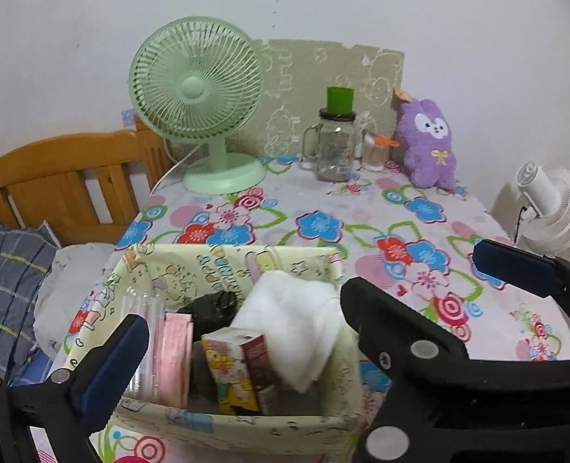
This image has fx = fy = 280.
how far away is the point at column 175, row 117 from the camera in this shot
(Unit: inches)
15.4in
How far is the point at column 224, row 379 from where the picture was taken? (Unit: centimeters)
18.2cm
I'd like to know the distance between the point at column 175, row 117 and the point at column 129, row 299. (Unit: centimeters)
29.9cm
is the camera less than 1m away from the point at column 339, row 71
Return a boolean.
True
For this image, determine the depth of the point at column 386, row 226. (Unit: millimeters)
441mm
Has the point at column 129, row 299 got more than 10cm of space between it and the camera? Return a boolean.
True
